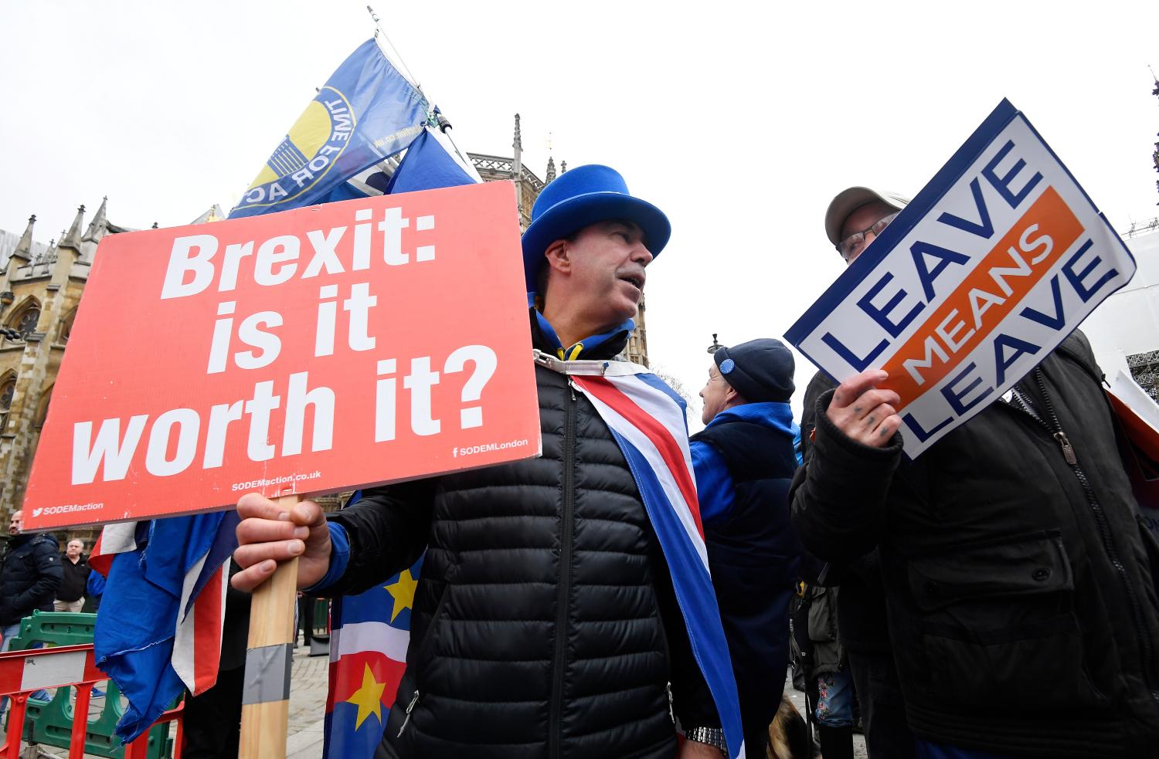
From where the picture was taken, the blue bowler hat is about 1.46 m away.
